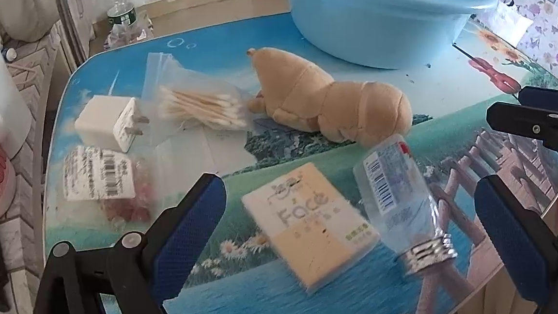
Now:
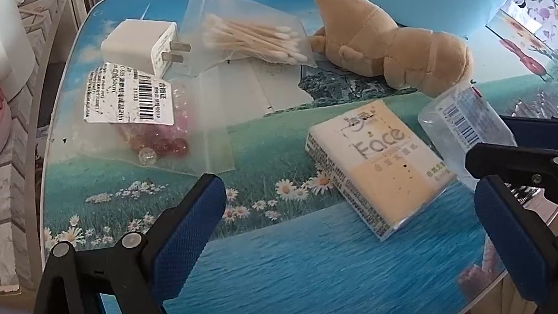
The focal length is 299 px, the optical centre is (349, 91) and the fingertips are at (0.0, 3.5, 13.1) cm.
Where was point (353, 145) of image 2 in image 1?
[277, 213]
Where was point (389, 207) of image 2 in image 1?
[306, 271]
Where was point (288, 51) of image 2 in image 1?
[229, 118]
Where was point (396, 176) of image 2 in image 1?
[314, 242]
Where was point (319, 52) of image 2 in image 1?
[262, 112]
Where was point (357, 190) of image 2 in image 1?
[279, 254]
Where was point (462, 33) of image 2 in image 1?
[422, 64]
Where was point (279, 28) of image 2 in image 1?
[220, 97]
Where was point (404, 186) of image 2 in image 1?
[321, 252]
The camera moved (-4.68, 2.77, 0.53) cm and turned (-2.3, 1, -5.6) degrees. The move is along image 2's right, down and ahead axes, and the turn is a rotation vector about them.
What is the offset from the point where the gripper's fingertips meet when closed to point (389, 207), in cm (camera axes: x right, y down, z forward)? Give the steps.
Match in image 1: (306, 271)
Lens distortion: too large to triangulate
Depth: about 11.8 cm
Right of the camera: about 1.7 cm
Down from the camera: about 4.9 cm
From the fingertips = (right, down, depth) - fingertips = (1.7, 4.9, 11.8) - (0.0, 3.5, 13.1) = (1.7, 1.4, -1.3) cm
Is that point where the fingertips would close? yes
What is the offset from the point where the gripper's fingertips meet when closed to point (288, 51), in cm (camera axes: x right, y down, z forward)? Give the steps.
Match in image 1: (229, 118)
Lens distortion: too large to triangulate
Depth: about 18.0 cm
Right of the camera = (x - centre x) * depth / focal length = (288 - 349) * 18.0 / 299 = -3.7 cm
Down from the camera = (y - centre y) * depth / focal length = (51 - 91) * 18.0 / 299 = -2.4 cm
From the fingertips = (right, down, depth) - fingertips = (-3.7, -2.4, 18.0) - (0.0, 3.5, 13.1) = (-3.7, -5.9, 4.9) cm
Is that point where the fingertips would close? no
